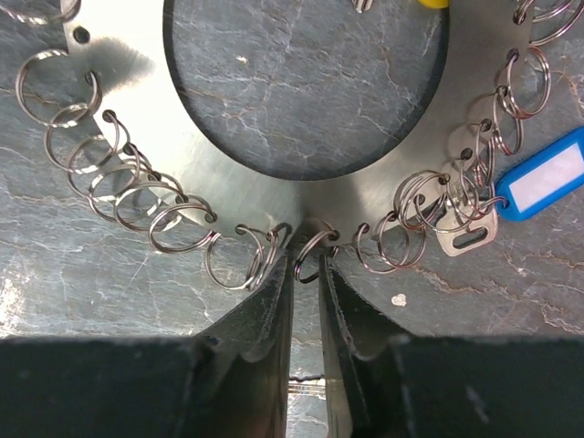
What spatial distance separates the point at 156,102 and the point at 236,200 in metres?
0.041

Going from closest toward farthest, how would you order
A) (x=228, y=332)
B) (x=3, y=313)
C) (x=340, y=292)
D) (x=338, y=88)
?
(x=228, y=332) < (x=340, y=292) < (x=338, y=88) < (x=3, y=313)

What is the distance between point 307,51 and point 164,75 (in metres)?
0.045

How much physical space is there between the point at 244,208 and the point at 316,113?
0.137 ft

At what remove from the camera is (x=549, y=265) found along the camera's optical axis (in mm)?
165

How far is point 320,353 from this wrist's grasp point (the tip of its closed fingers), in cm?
4.9

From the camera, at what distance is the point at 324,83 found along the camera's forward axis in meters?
0.128

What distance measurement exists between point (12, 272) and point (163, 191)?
65mm

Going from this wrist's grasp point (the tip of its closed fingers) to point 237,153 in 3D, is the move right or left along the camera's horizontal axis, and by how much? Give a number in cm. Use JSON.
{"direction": "left", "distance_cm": 2.4}

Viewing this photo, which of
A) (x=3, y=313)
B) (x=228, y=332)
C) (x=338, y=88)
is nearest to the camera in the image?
(x=228, y=332)

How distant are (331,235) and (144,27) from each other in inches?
3.62

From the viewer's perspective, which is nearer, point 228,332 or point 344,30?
point 228,332

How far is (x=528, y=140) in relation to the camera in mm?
141

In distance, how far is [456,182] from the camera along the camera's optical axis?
144 mm

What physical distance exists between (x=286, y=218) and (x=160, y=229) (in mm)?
45

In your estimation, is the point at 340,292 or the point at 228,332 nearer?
the point at 228,332

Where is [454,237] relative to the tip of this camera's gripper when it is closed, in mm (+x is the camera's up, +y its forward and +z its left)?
(10, 5, -60)

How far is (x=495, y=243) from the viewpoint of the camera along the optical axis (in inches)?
6.24

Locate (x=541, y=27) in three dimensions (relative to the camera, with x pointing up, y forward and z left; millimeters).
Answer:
(64, 126, -83)

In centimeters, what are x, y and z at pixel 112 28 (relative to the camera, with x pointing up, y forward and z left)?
(5.6, 11.7, 5.2)

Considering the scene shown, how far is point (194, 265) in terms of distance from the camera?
152mm

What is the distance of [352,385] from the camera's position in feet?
0.157

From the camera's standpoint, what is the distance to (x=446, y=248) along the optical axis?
157 mm

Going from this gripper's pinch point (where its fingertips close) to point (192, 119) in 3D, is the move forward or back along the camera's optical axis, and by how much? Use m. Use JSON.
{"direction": "back", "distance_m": 0.020}

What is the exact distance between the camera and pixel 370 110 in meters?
0.133

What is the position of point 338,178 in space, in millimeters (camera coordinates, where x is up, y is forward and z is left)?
(14, 140, -17)
